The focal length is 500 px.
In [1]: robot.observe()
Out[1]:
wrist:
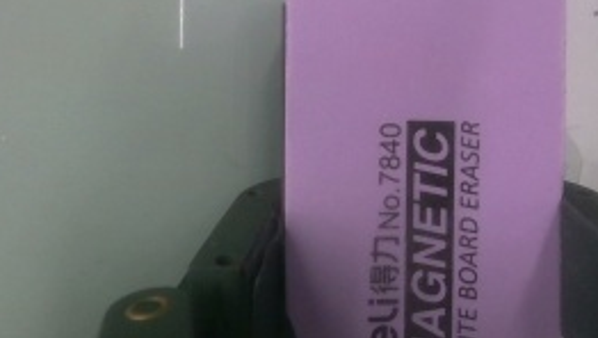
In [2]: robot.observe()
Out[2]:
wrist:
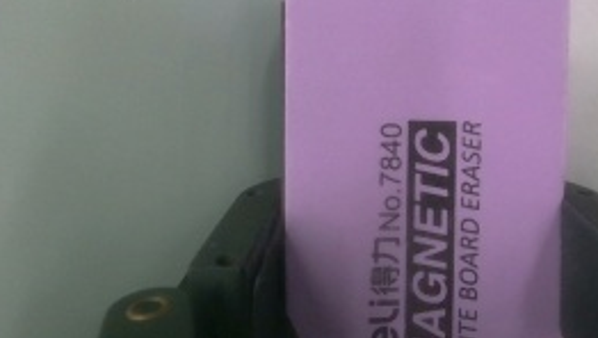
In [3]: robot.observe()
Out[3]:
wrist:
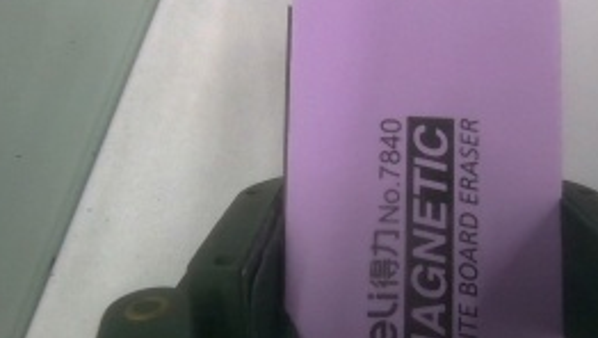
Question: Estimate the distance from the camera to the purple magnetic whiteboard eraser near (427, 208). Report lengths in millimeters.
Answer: 79mm

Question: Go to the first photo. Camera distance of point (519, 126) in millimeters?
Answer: 82mm

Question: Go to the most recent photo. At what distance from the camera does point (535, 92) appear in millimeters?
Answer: 81mm

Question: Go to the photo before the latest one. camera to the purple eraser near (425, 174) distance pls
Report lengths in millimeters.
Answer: 81mm

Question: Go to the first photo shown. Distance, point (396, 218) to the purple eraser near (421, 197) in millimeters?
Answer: 6mm

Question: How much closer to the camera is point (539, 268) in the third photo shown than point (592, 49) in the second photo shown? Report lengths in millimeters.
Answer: 82mm

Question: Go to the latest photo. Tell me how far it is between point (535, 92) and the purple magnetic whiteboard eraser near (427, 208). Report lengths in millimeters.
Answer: 28mm

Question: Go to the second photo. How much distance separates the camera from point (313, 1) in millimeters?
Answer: 83mm

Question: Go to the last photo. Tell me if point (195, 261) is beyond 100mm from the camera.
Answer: no

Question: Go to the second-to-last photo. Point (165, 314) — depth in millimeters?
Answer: 68mm

